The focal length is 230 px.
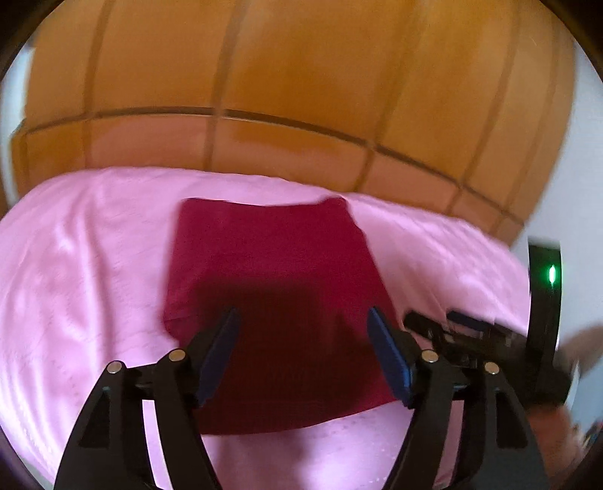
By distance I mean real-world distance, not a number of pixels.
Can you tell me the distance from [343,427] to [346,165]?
0.522 meters

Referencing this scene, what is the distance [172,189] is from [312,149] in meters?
0.311

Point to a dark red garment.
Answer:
[271,270]

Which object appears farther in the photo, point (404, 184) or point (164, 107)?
point (404, 184)

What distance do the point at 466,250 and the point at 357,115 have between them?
0.425 m

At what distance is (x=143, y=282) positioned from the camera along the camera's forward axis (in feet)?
0.657

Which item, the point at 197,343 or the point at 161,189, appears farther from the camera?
the point at 161,189

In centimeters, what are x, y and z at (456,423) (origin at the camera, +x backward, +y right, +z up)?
(-15.1, 16.3, -17.9)

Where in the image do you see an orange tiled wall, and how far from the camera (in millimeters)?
(302, 75), 371 millimeters

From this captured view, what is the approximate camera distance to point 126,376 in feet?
0.185

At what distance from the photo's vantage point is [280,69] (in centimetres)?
35.6

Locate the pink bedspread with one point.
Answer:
(82, 264)

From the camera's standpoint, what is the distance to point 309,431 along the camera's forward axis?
0.137 m

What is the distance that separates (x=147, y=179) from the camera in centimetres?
33.6

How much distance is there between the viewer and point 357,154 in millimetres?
507

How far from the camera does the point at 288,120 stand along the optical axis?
0.435 metres

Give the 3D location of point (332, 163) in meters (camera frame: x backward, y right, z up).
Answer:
(-0.518, 0.074, 0.209)

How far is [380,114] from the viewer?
444mm

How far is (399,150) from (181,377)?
1.994 feet

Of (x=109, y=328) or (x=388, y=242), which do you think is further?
(x=388, y=242)
